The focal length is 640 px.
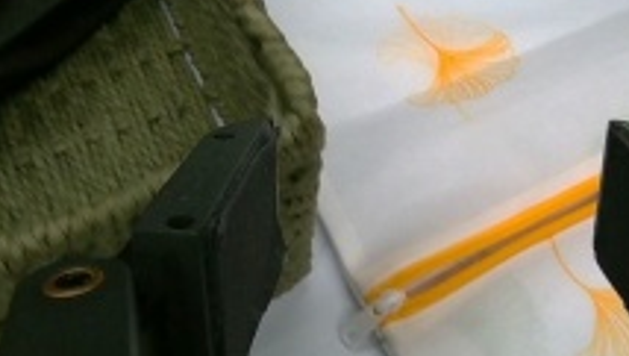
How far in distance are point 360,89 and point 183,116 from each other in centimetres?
7.1

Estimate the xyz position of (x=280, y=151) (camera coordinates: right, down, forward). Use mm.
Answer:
(-6, -5, 132)

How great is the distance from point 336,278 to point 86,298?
16.8 centimetres

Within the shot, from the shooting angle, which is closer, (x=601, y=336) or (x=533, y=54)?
(x=601, y=336)

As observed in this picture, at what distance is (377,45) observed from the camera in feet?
0.895

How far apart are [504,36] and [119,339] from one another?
246 millimetres

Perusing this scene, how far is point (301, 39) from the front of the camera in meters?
0.274

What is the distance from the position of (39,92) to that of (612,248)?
0.226m

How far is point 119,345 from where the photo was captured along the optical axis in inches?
2.61

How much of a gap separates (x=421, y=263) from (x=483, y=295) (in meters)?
0.026

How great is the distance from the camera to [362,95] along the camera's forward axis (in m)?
0.263

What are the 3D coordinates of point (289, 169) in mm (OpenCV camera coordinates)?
(-5, -2, 136)

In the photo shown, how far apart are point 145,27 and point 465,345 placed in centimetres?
18.0

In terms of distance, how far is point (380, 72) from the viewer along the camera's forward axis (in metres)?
0.267

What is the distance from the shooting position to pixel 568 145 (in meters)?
0.254

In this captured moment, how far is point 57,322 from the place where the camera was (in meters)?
0.070

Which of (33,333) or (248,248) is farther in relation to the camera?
(248,248)

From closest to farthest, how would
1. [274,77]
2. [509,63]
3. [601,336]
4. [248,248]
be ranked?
[248,248] < [274,77] < [601,336] < [509,63]

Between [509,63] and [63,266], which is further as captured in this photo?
[509,63]

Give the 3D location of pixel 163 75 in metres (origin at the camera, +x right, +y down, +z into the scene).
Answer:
(-0.059, -0.041, 0.264)

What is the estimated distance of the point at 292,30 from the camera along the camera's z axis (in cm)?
27.5

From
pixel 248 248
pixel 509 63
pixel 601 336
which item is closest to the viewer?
pixel 248 248

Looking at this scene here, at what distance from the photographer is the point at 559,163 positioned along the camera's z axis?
250 mm
